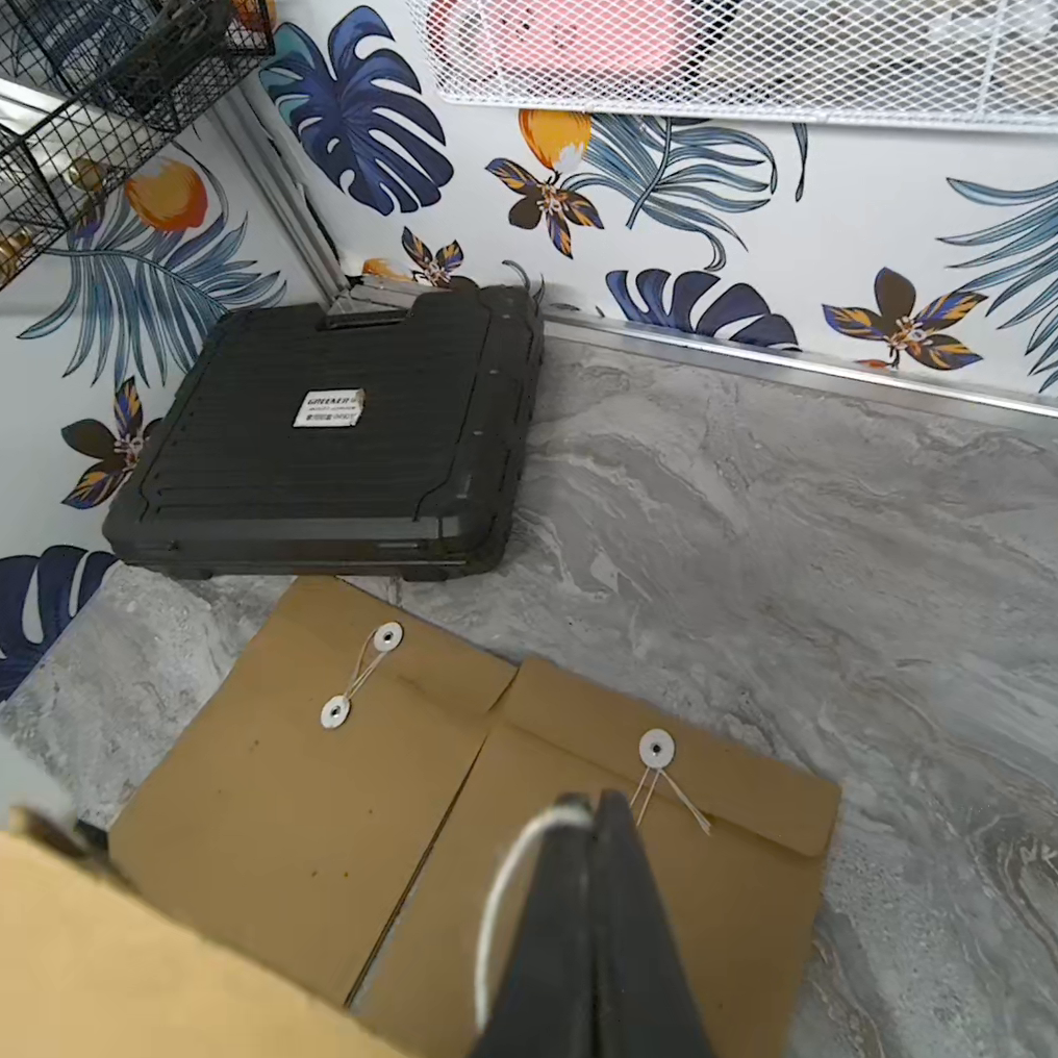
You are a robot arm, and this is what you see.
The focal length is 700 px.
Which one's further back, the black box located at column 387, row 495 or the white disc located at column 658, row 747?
the black box
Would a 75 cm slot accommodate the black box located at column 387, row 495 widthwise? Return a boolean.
true
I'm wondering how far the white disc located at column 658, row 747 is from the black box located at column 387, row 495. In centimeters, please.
approximately 28.0 cm
